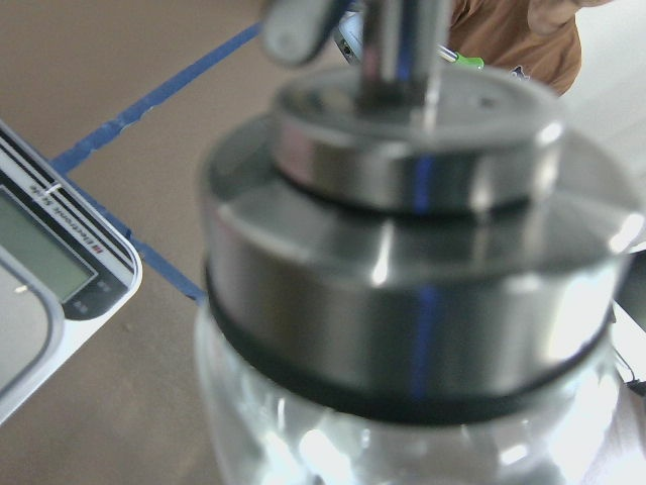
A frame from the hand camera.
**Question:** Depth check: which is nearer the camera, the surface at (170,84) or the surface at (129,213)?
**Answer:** The surface at (129,213)

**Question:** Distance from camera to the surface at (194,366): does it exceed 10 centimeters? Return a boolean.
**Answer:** True

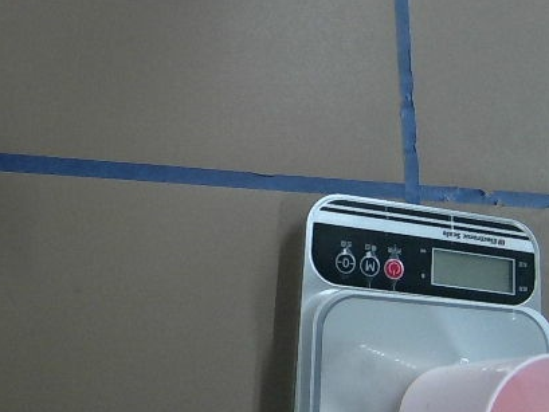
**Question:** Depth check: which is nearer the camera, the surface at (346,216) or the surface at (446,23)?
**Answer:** The surface at (346,216)

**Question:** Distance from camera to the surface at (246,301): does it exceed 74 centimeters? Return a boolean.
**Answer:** False

